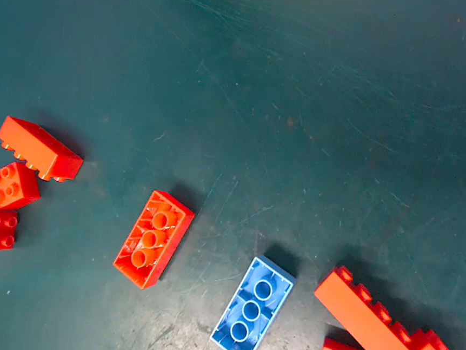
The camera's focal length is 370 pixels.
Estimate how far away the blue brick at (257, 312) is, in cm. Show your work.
Actual size: about 3.2 cm
Edge pixels: (232, 298), (271, 321)
Apparent size = sqrt((271 - 232)^2 + (321 - 298)^2) = 45 px
Depth = focal length * actual size / apparent size = 370 * 3.2 / 45 = 26.3 cm
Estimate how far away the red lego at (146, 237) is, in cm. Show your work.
Actual size: about 3.8 cm
Edge pixels: (132, 229), (173, 252)
Apparent size = sqrt((173 - 132)^2 + (252 - 229)^2) = 47 px
Depth = focal length * actual size / apparent size = 370 * 3.8 / 47 = 29.9 cm
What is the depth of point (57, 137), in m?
0.33
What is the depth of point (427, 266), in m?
0.25
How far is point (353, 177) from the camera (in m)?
0.27
